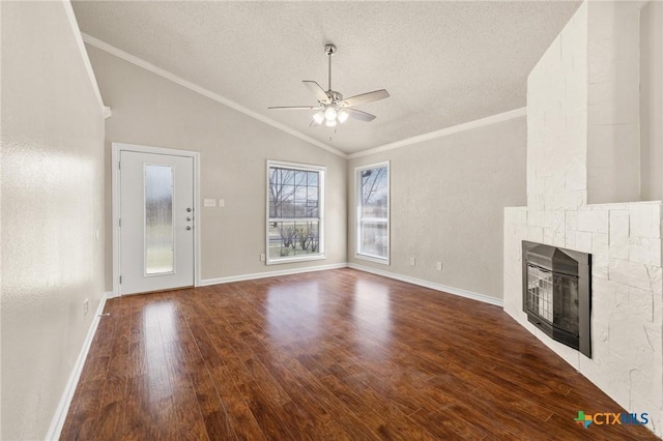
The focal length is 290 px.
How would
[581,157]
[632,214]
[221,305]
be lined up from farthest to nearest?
[221,305] > [581,157] > [632,214]

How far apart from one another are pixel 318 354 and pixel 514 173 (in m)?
3.03

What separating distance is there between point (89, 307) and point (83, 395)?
1149 millimetres

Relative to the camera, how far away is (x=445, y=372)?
2094 mm

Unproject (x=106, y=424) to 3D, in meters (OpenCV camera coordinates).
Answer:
(-1.21, 1.10, 1.57)

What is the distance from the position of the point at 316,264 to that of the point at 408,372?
3.83 m

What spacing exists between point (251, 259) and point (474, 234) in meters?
3.51

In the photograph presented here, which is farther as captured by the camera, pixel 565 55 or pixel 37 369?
pixel 565 55

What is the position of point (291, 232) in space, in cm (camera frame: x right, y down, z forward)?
(-77, 23, 563)

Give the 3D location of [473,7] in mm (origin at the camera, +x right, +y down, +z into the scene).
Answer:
(1106, -1652, 2268)

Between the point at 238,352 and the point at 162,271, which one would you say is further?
the point at 162,271

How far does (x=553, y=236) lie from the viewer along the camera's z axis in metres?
2.37

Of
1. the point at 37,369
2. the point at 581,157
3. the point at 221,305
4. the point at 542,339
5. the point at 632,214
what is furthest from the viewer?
the point at 221,305

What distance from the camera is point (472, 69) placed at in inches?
116

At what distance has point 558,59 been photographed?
2299 millimetres

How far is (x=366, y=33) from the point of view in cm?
273

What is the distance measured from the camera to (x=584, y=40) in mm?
2010

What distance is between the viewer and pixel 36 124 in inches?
53.2

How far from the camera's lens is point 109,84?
3.91 m

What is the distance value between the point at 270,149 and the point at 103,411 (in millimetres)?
4251

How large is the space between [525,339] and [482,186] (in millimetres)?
1925

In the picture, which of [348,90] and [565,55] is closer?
[565,55]

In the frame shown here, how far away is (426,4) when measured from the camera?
233 cm
